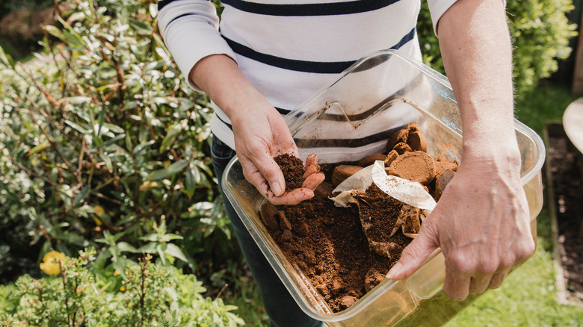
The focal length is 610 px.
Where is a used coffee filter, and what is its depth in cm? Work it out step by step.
Pixel: (394, 190)
Endpoints: (345, 179), (419, 222)
Apparent size = √((419 - 345)² + (222 - 179)²) = 86 px
Real size ≈ 10.5 cm
Depth = focal length · real size / apparent size = 610 · 10.5 / 86 = 74.5 cm
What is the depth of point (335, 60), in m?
0.889
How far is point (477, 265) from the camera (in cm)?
62.6
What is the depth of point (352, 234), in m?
0.789
